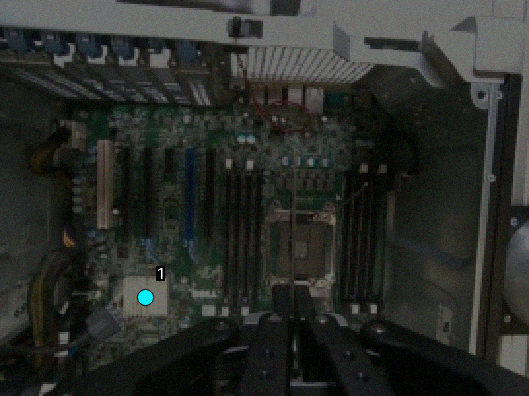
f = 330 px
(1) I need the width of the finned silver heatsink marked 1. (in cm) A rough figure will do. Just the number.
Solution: 5
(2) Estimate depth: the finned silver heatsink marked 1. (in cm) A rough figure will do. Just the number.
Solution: 34
